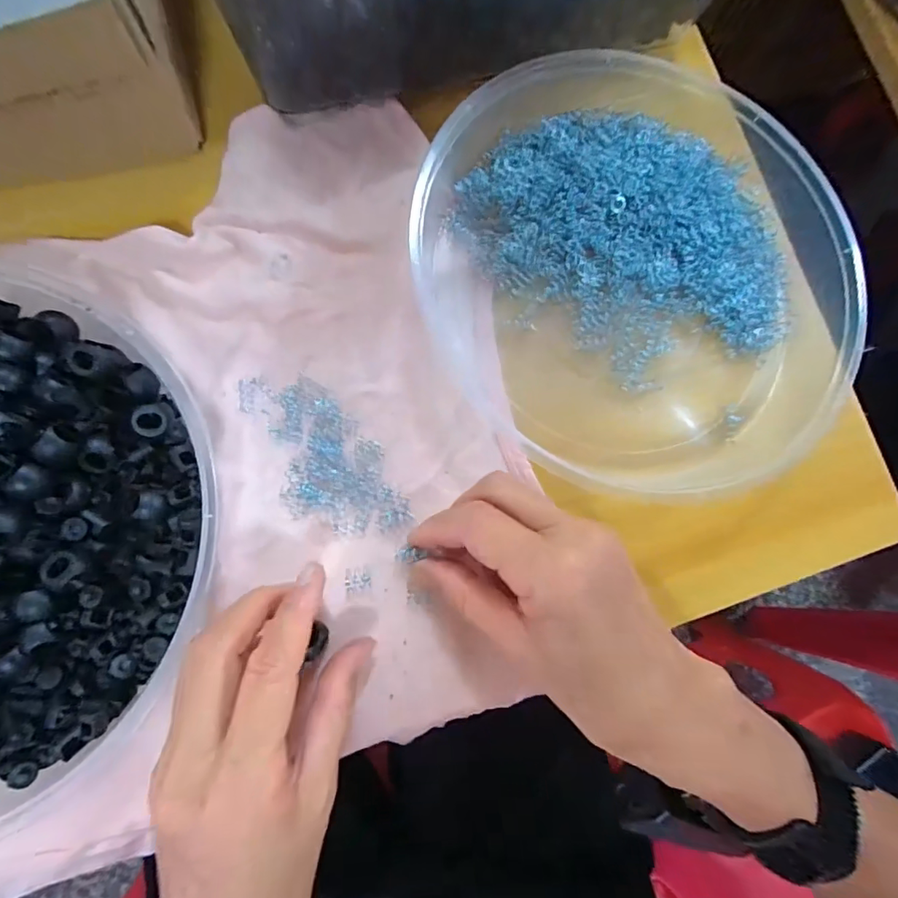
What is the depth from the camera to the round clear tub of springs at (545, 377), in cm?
25.3
